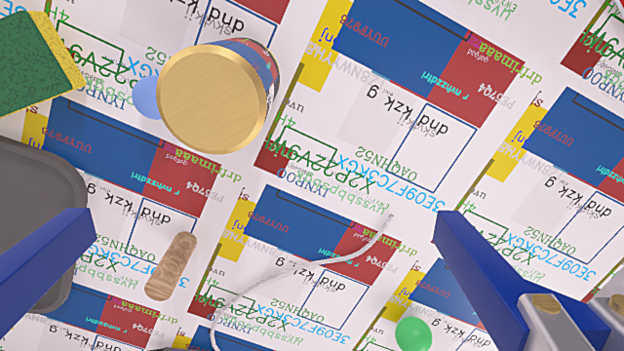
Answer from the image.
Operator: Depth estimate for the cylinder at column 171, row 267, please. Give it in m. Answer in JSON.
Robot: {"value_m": 0.33}
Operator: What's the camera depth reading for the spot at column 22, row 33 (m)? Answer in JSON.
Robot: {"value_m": 0.28}
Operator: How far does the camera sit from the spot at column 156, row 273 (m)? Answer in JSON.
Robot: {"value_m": 0.32}
